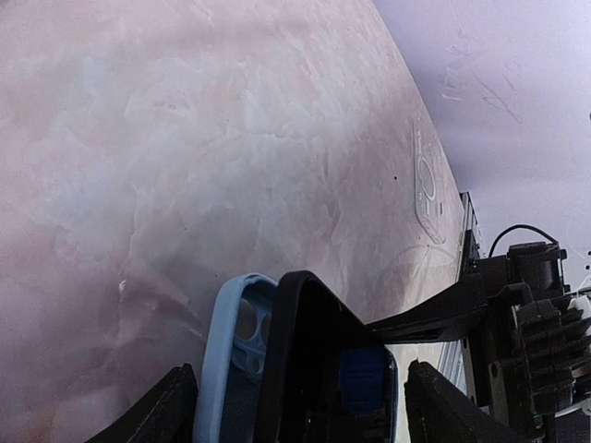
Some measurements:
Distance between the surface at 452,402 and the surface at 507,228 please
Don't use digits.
Sixty-six centimetres.
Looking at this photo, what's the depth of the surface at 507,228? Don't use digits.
Fifty-eight centimetres.
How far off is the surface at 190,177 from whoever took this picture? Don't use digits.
Thirteen centimetres.
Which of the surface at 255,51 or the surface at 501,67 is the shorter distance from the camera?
The surface at 255,51.
